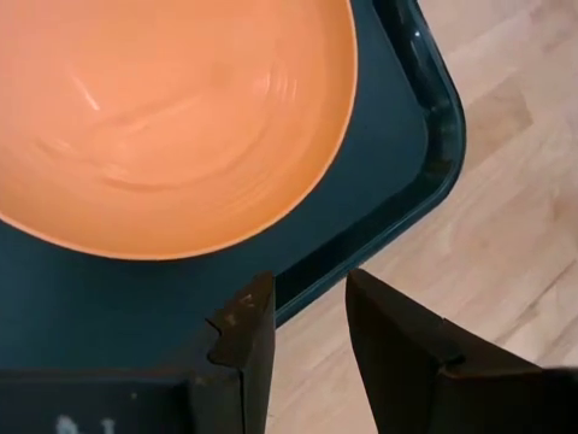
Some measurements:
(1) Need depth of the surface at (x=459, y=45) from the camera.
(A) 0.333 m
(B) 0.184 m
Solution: A
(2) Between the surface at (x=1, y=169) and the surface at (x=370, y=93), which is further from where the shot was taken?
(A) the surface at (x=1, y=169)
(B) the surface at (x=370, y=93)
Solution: B
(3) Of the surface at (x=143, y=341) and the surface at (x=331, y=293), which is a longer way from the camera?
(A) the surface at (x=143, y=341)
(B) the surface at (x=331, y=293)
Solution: B
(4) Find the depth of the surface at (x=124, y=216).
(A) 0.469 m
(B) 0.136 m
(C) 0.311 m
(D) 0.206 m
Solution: D
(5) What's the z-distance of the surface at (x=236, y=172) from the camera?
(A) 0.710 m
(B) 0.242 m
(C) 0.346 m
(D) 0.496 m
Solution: B
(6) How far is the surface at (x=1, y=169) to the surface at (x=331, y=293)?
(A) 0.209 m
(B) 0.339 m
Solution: A
